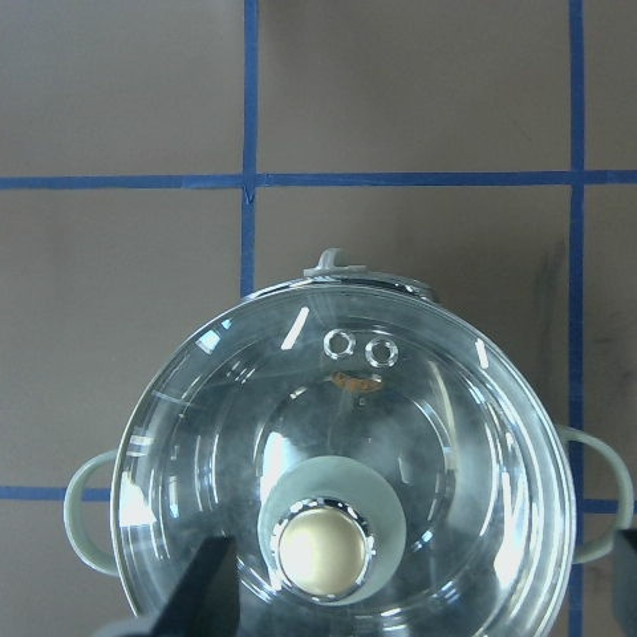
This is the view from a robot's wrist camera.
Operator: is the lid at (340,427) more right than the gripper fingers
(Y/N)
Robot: N
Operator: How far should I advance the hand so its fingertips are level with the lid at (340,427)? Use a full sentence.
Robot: The gripper's remaining advance to be level with the lid at (340,427) is 23.0 centimetres.
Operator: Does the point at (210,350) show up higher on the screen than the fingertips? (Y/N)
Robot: Y.
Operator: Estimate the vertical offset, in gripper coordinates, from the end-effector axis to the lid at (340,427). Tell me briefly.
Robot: Move 3.3 centimetres down.
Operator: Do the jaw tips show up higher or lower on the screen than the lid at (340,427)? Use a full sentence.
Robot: The jaw tips are lower in the camera image.
